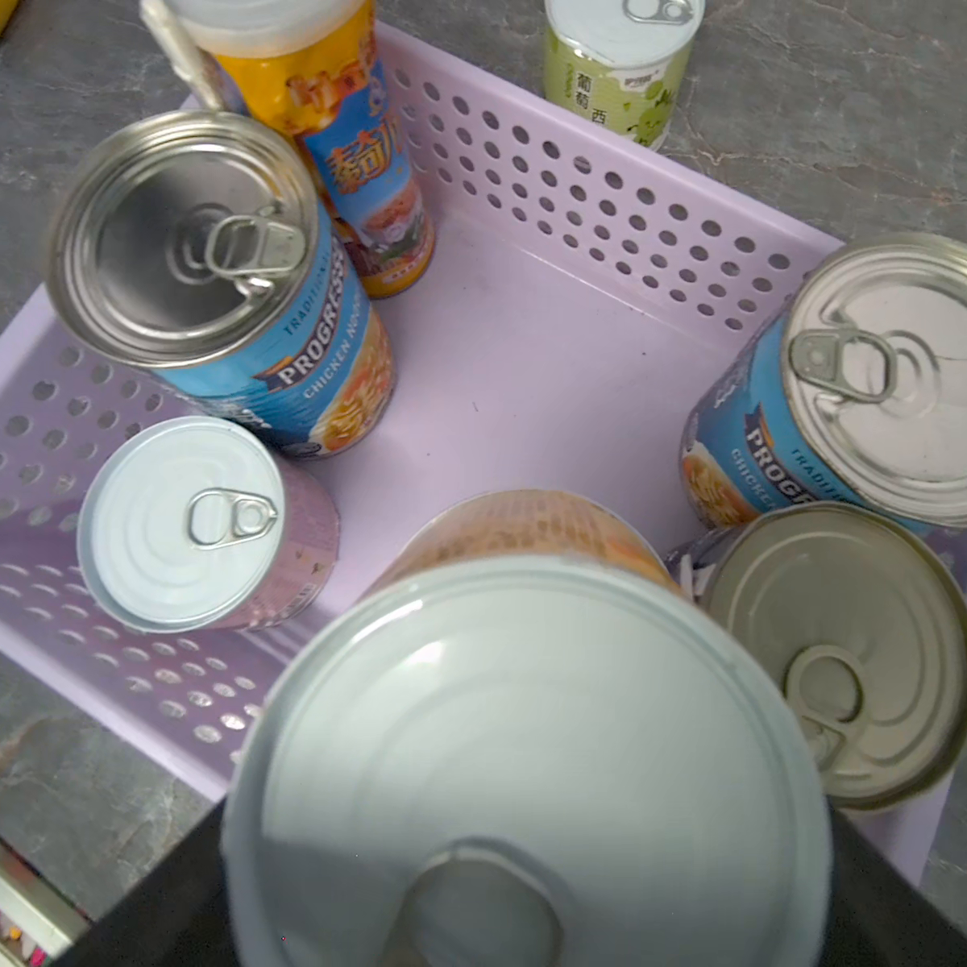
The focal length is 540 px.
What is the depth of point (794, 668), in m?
0.143
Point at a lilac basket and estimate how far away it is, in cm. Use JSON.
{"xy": [611, 273], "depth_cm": 26.9}
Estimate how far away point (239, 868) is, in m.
0.067
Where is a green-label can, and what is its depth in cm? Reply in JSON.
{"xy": [616, 51], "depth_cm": 24.6}
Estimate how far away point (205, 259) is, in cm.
16.9
